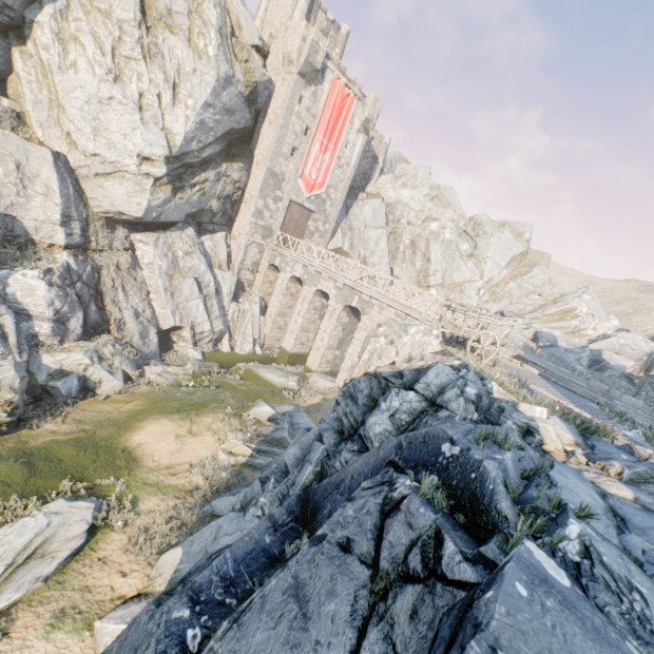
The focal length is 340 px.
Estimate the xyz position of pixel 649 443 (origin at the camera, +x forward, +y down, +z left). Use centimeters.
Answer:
(978, 340, -941)

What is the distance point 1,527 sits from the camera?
8582mm

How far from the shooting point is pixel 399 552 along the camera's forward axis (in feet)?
10.4

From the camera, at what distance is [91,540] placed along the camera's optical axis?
30.3 ft

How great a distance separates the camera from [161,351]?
71.1 ft

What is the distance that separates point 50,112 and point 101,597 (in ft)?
73.3

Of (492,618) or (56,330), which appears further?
(56,330)

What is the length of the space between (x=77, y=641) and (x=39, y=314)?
13.7 m

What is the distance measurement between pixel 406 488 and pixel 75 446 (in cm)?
1320

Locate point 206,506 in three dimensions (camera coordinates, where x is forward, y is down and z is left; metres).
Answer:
(10.68, 5.73, 3.84)

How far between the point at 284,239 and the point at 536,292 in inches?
1103

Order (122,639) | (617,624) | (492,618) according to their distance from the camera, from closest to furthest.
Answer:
(492,618)
(617,624)
(122,639)

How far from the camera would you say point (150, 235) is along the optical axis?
21.6 meters

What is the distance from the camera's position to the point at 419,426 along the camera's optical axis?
24.1 feet

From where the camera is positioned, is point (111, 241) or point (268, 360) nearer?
point (111, 241)

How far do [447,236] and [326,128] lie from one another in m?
18.0

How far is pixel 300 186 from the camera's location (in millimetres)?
28238

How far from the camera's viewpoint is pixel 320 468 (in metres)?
8.04

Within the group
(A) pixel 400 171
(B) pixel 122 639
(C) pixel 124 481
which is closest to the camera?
(B) pixel 122 639

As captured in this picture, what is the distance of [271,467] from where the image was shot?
521 inches

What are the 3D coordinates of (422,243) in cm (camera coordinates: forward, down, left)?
(3737, -925, -1056)

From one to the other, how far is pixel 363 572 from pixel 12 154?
917 inches

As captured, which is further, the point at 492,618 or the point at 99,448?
the point at 99,448
